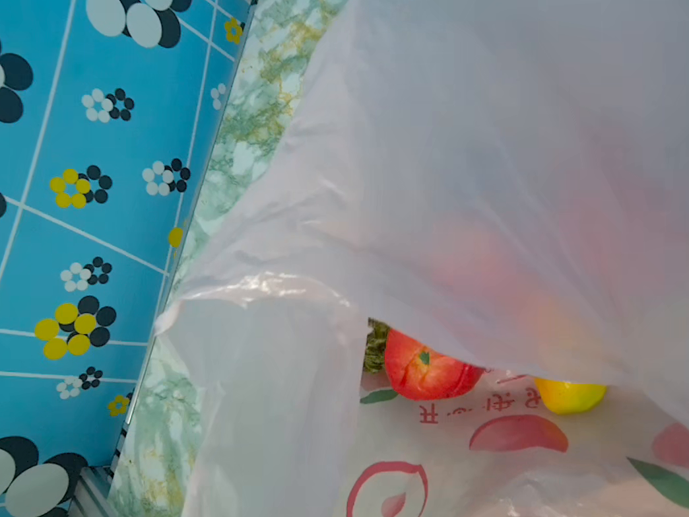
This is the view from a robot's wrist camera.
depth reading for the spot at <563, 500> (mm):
213
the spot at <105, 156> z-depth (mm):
579
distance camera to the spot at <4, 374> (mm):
525
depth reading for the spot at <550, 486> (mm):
223
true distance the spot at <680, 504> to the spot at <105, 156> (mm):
643
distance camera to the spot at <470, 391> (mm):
311
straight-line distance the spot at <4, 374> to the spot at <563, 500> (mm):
624
